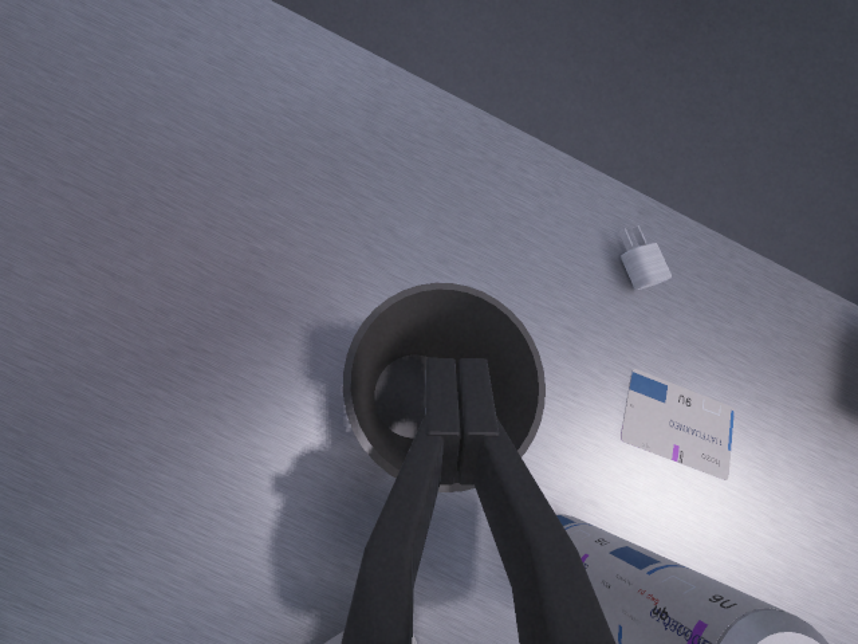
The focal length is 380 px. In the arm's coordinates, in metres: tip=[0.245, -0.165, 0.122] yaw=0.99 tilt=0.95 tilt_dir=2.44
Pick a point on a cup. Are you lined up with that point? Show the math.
Cup: at (437, 334)
Spot straight below the gripper: (409, 402)
Offset right in the image: about 0.009 m
Offset up in the image: about 0.035 m
Image right, in the arm's axes = (cos(yaw), sin(yaw)) = (cos(0.99), sin(0.99)) = (0.549, 0.836)
Image up, in the arm's axes = (-sin(yaw), cos(yaw)) = (-0.836, 0.549)
Move = offset right * image right + offset up * image up = 0.009 * (0.549, 0.836) + 0.035 * (-0.836, 0.549) = (-0.024, 0.027) m
New position = tip + move = (0.245, -0.165) + (-0.024, 0.027) = (0.221, -0.138) m
Length of the move = sqrt((-0.024)^2 + 0.027^2) = 0.036 m
Lined up (within 0.02 m)? 0.036 >= 0.02, so no
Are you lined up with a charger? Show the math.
Charger: at (644, 260)
Spot straight below the gripper: (409, 402)
Offset right in the image: about 0.172 m
Offset up in the image: about 0.104 m
Image right, in the arm's axes = (cos(yaw), sin(yaw)) = (cos(0.99), sin(0.99)) = (0.549, 0.836)
Image up, in the arm's axes = (-sin(yaw), cos(yaw)) = (-0.836, 0.549)
Move = offset right * image right + offset up * image up = 0.172 * (0.549, 0.836) + 0.104 * (-0.836, 0.549) = (0.007, 0.201) m
New position = tip + move = (0.245, -0.165) + (0.007, 0.201) = (0.252, 0.036) m
Length of the move = sqrt(0.007^2 + 0.201^2) = 0.201 m
Lined up (within 0.02 m)? 0.201 >= 0.02, so no
